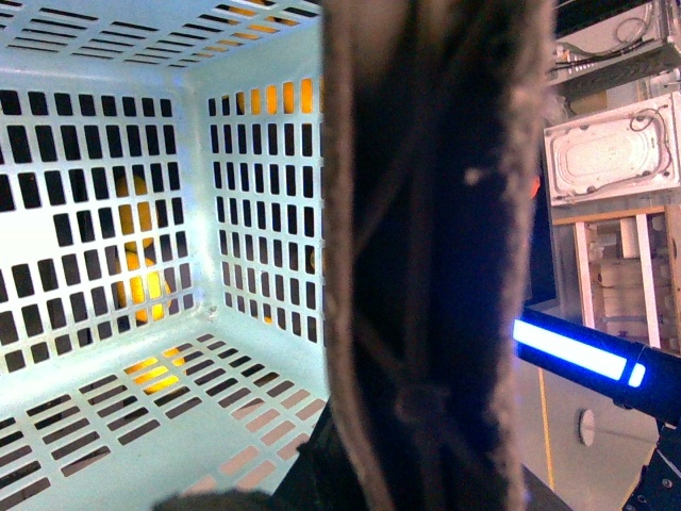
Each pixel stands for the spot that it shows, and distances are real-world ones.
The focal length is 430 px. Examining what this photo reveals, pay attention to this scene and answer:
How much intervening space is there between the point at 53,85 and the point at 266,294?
0.609 feet

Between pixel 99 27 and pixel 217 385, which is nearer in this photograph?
pixel 99 27

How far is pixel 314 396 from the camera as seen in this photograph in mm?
276

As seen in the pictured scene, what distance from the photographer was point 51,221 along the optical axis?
0.857ft

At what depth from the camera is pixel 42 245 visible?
25.8 centimetres

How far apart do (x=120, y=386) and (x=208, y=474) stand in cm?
10.6

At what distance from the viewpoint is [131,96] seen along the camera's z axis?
0.284 m

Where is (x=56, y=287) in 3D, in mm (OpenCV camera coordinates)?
(-184, 17, 273)

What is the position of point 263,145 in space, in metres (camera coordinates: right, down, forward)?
(-0.050, -0.076, 0.279)

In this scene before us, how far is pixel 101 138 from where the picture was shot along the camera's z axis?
274 mm

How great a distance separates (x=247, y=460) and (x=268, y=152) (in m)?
0.186

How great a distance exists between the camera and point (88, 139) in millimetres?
269

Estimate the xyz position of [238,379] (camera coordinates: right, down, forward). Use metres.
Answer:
(-0.070, 0.082, 0.295)

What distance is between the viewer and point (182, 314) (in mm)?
338

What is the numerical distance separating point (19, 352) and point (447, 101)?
307 mm

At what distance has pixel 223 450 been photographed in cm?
23.8

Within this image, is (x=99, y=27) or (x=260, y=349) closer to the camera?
(x=99, y=27)

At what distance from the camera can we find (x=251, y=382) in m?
0.292

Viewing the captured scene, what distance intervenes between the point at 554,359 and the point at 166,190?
0.358 meters

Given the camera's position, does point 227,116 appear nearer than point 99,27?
No

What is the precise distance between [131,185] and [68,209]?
42mm
